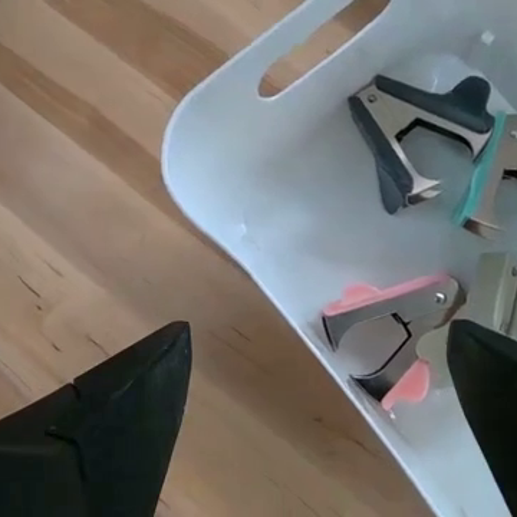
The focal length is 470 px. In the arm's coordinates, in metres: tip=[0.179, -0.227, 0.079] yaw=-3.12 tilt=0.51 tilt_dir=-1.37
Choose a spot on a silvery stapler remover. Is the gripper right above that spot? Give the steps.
Silvery stapler remover: at (394, 108)
Going straight down, the gripper lands at: (329, 331)
Gap right in the picture ~ 0.027 m
Gap up in the picture ~ 0.089 m
Picture right, in the arm's axes = (cos(yaw), sin(yaw)) = (cos(-3.12), sin(-3.12)) = (-1.000, -0.022)
Picture up, in the arm's axes = (-sin(yaw), cos(yaw)) = (0.022, -1.000)
Move = gap right * picture right + gap up * picture up = 0.027 * (-1.000, -0.022) + 0.089 * (0.022, -1.000) = (-0.025, -0.090) m
Goal = tip + move = (0.179, -0.227) + (-0.025, -0.090) = (0.154, -0.317) m
Length of the move = sqrt((-0.025)**2 + (-0.090)**2) = 0.093 m
Lined up (within 0.02 m)? 0.093 >= 0.02, so no
